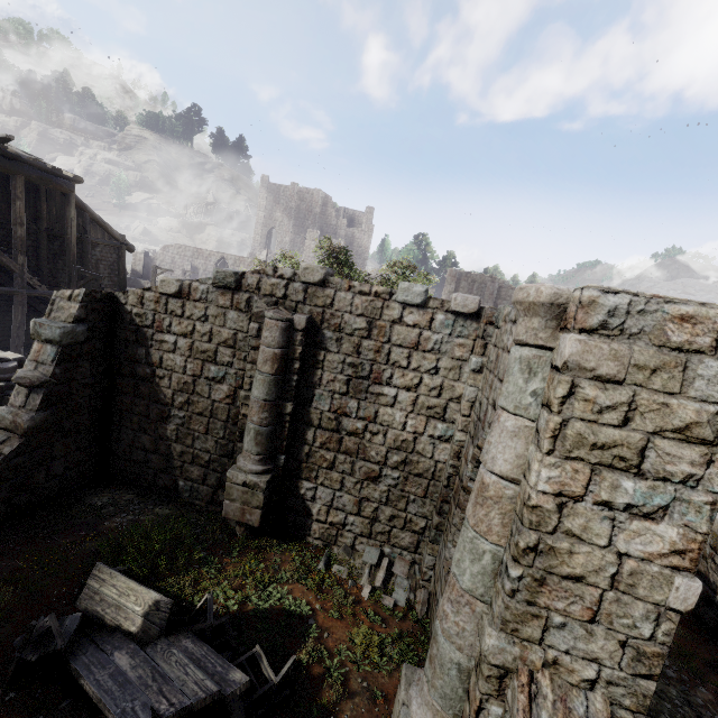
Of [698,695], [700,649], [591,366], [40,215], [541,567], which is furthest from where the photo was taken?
[40,215]

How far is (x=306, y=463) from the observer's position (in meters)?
8.88

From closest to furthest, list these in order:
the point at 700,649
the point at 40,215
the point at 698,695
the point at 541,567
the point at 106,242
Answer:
the point at 541,567 → the point at 698,695 → the point at 700,649 → the point at 40,215 → the point at 106,242

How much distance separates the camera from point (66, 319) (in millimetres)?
8305

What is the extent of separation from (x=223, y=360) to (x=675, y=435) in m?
8.48

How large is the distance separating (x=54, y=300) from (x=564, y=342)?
10477 mm

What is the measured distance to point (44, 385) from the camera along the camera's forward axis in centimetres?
800

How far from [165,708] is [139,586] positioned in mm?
2380

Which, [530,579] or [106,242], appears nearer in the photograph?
[530,579]

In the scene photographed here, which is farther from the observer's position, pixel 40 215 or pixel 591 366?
pixel 40 215

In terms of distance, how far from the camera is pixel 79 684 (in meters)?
5.15

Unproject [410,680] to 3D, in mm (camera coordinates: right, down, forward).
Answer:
(625, 3934, 4395)

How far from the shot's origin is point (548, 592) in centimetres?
301

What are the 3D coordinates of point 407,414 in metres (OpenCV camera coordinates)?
(1.12, 1.27, 8.20)

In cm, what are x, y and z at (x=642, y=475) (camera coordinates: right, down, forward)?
(218, 89, 276)

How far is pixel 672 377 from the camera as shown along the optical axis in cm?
264

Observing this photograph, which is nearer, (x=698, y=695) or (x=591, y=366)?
(x=591, y=366)

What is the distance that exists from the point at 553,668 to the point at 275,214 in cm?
6790

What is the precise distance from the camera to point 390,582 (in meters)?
8.12

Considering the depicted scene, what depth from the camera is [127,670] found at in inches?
195

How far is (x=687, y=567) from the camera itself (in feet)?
9.10

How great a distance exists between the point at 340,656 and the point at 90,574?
15.5 feet

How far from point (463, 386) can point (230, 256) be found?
43303mm
